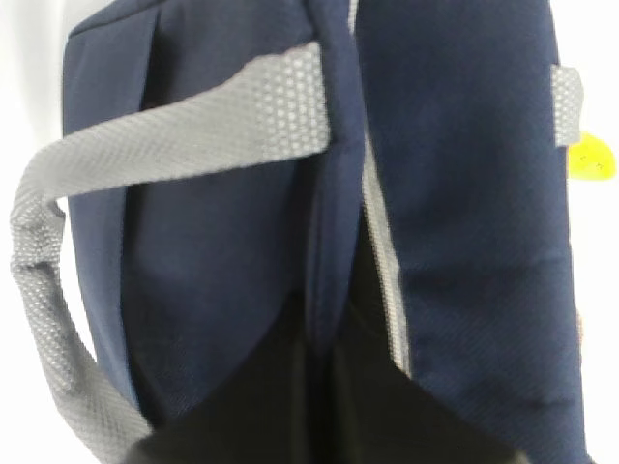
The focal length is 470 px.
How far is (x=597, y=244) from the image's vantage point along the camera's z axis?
37.5cm

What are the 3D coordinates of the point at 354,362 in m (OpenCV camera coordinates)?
(0.008, 0.026, 0.084)

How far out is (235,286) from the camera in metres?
0.120

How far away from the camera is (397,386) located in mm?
77

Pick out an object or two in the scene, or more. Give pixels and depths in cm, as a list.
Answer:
- grey handle [174, 135]: 9.8 cm

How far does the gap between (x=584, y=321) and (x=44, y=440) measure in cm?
38.7

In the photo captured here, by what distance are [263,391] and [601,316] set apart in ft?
1.304

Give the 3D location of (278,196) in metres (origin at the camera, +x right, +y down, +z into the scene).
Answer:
(-0.007, -0.004, 0.112)

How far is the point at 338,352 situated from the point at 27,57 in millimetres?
245

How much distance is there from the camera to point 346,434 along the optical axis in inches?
2.57

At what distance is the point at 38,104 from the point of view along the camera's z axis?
0.251 metres

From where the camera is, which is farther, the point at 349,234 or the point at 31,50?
the point at 31,50

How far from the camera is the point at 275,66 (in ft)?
0.296

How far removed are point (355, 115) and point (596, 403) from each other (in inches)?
16.26

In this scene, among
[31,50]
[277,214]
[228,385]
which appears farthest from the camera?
[31,50]

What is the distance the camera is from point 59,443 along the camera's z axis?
0.275 m

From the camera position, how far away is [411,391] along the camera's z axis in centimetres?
7.5

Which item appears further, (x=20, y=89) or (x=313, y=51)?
(x=20, y=89)
